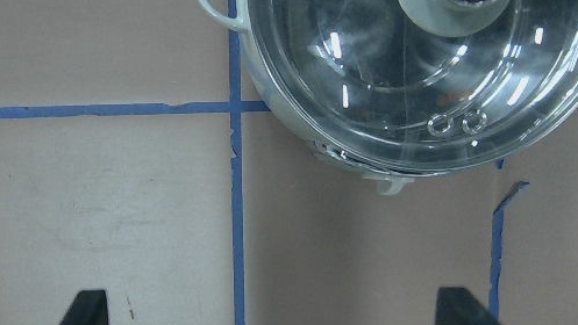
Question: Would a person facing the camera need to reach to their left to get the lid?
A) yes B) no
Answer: A

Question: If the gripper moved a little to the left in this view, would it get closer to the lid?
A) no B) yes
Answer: A

